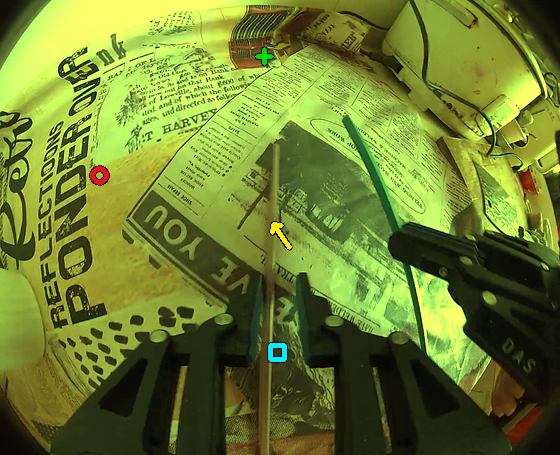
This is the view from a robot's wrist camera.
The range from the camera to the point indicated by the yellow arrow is 13.6 centimetres.
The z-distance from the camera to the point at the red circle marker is 11.9 centimetres.
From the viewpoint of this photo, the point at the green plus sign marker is 18.8 centimetres away.
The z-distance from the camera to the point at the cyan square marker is 11.6 centimetres.
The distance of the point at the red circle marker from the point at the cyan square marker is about 18.0 centimetres.
